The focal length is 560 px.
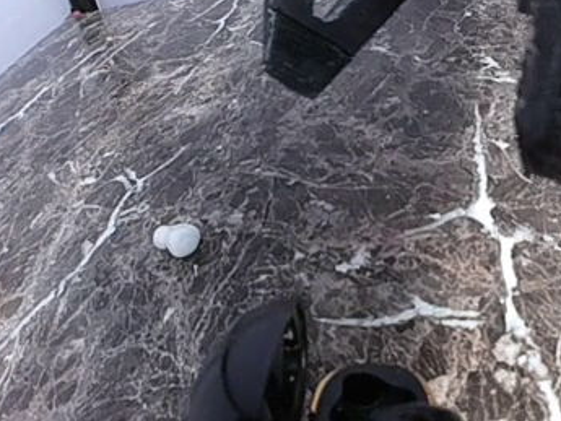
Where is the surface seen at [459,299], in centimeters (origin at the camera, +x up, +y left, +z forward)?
(-3.9, -7.7, 23.0)

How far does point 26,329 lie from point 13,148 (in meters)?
0.238

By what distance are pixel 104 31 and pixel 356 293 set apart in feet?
1.808

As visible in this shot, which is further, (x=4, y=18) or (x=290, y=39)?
(x=4, y=18)

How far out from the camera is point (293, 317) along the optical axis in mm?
98

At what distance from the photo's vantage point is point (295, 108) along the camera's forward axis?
38.6 centimetres

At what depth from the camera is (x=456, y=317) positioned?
0.733 ft

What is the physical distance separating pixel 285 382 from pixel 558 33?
0.062 meters

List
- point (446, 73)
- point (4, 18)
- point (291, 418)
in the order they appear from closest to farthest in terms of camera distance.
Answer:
point (291, 418), point (446, 73), point (4, 18)

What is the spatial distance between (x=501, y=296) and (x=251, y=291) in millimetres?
116

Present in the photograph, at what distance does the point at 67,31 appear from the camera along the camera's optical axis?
0.713 metres

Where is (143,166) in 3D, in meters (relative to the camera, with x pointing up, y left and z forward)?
(0.030, 0.095, 0.379)

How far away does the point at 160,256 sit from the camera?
303 millimetres

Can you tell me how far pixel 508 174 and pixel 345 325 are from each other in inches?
4.94

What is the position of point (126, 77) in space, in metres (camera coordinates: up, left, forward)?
(0.127, 0.150, 0.516)

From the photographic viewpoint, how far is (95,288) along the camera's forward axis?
0.297 metres

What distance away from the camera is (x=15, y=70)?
0.651m

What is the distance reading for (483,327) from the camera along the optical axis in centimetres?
21.6

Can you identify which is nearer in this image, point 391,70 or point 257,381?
point 257,381

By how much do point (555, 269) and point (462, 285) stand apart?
0.044 m

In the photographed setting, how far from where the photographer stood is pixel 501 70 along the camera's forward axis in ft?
1.190

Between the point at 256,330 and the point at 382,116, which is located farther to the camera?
the point at 382,116

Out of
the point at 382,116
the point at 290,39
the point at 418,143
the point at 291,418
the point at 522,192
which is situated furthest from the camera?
the point at 382,116
